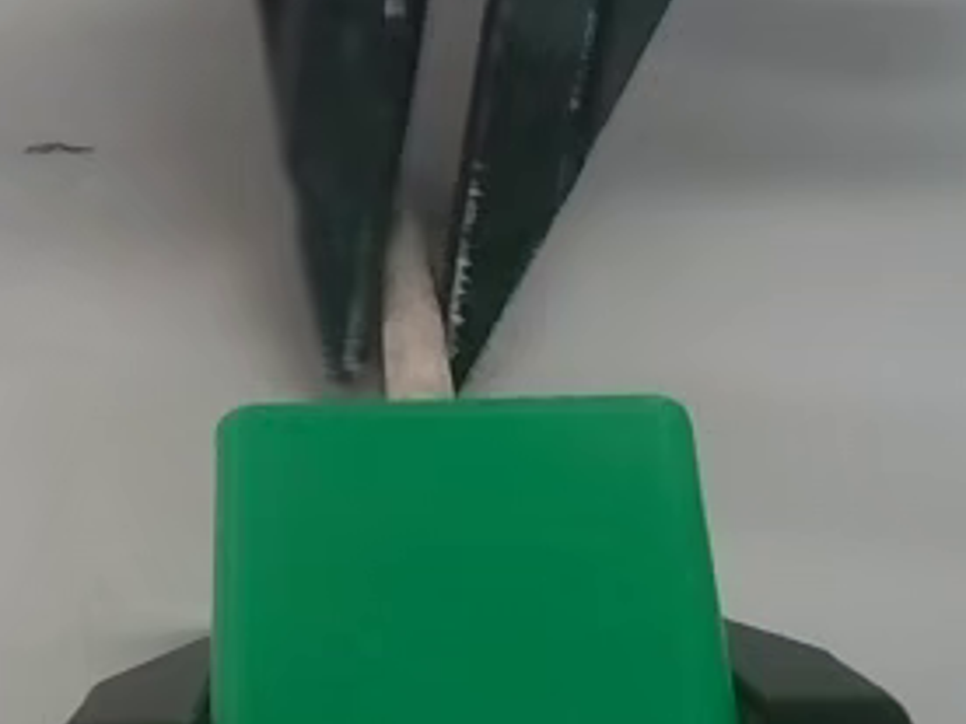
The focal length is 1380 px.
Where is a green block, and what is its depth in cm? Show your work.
Pixel: (474, 694)
Edge pixels: (213, 701), (728, 692)
Apparent size = √((728 - 213)² + (701 - 692)²) = 515 px
True size ≈ 2.8 cm
Depth = focal length · true size / apparent size = 1380 · 2.8 / 515 = 7.5 cm
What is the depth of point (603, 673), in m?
0.074
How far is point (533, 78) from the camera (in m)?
0.106
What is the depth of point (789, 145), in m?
0.137
